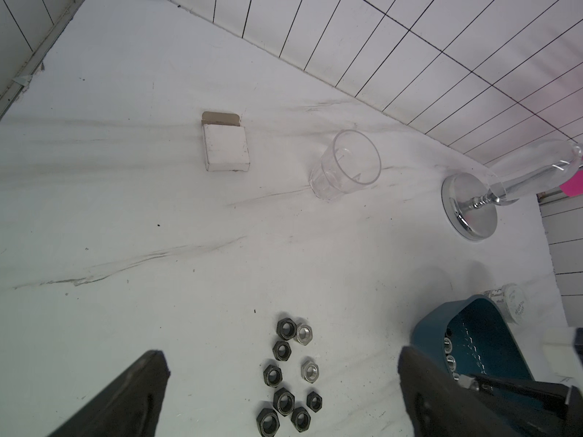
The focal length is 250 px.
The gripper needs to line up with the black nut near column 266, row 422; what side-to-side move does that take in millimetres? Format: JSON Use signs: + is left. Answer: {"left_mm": 7}
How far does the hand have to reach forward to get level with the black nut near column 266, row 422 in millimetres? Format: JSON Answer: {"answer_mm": 96}
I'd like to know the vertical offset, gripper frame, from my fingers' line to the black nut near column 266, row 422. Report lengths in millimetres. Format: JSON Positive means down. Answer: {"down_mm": 246}
